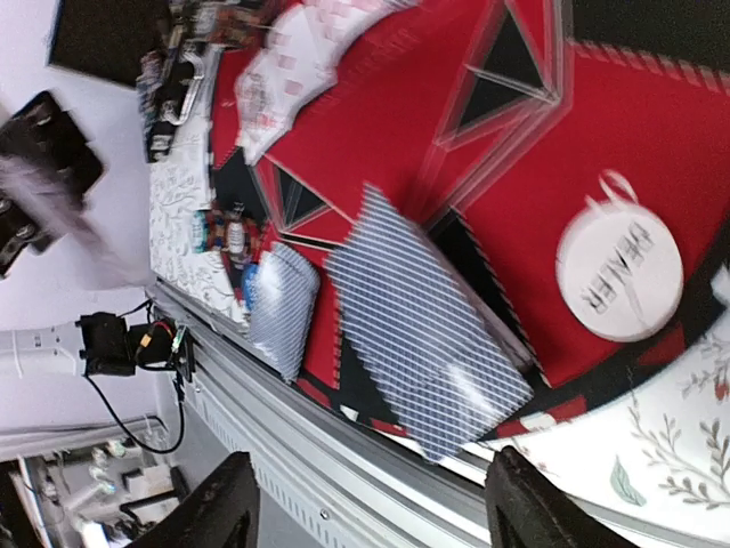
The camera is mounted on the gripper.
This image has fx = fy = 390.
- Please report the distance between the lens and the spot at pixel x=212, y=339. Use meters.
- Close to 0.419 m.
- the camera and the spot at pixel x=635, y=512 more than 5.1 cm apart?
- yes
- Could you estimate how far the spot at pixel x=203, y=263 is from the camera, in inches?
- That's 16.3 in.
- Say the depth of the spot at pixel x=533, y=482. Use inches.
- I'd estimate 2.9 in.
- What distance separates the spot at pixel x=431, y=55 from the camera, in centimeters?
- Around 16.9 cm.
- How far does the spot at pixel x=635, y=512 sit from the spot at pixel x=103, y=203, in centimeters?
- They're about 82.1 cm apart.
